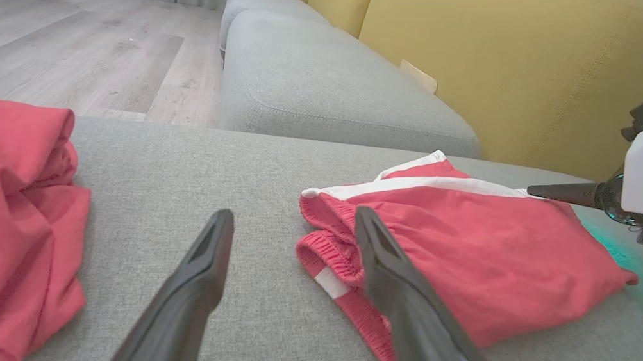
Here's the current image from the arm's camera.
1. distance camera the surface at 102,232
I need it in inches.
Estimated at 7.4 inches.
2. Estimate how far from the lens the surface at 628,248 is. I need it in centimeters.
Estimated at 36.9 centimeters.
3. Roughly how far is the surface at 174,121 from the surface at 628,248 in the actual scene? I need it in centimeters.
My estimate is 117.5 centimeters.
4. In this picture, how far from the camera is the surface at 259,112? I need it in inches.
Depth: 22.5 inches.
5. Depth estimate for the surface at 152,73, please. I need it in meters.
1.393 meters.
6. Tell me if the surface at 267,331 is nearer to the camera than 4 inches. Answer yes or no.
no
